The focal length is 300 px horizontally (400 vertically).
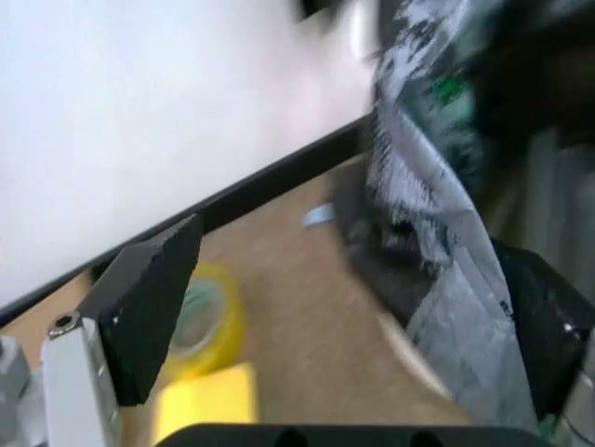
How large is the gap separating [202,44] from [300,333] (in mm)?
293

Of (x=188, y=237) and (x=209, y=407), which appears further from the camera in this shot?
(x=209, y=407)

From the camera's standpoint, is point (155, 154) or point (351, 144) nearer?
point (155, 154)

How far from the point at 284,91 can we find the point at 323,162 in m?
0.122

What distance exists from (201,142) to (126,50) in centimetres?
11.8

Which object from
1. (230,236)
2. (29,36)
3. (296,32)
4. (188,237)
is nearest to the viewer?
(188,237)

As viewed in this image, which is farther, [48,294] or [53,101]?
[48,294]

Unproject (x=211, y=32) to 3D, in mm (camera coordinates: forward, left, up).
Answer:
(350, 99, 170)

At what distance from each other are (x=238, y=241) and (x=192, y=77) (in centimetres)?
19.3

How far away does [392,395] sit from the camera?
347 millimetres

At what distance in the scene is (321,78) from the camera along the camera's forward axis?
43.5 cm

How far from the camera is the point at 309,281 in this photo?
1.411 feet

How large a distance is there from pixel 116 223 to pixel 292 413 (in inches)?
12.33

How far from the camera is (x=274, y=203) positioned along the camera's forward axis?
506mm

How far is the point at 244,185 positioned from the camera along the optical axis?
1.559 feet

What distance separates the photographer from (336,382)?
0.363 metres

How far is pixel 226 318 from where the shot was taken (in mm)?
373

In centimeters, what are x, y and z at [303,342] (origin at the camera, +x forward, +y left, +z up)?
(39.0, -0.9, -11.2)

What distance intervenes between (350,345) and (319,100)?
0.265 m

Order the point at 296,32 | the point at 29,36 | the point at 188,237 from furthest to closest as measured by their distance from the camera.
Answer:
the point at 296,32
the point at 29,36
the point at 188,237

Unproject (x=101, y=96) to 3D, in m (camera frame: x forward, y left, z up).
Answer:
(0.341, 0.223, 0.111)

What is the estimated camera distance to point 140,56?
33.6 cm

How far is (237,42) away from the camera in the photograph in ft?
1.203
